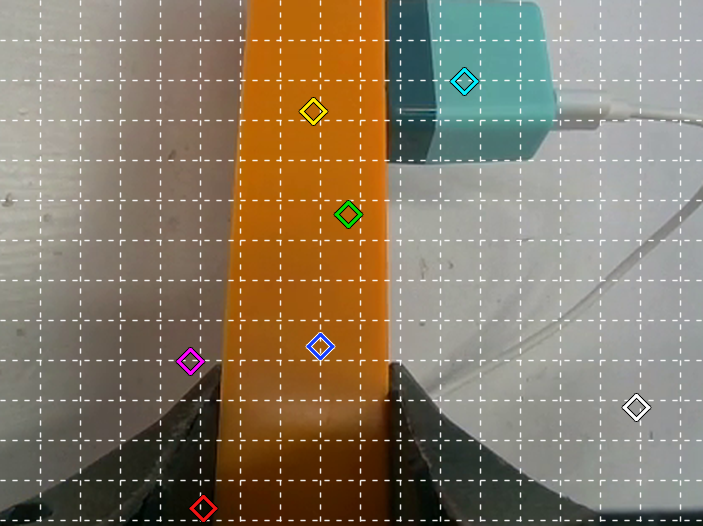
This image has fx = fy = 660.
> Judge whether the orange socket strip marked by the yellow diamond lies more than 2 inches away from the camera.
Yes.
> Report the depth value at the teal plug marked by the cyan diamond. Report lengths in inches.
6.7
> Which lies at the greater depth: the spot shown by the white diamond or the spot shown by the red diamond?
spot shown by the white diamond
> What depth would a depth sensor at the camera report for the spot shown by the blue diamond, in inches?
4.8
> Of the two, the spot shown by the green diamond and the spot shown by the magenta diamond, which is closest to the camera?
spot shown by the green diamond
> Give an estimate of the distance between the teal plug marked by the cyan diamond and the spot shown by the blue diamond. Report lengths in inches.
3.4
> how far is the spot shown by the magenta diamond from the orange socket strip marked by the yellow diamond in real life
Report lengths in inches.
3.2
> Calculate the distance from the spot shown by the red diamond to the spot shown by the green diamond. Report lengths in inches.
2.4
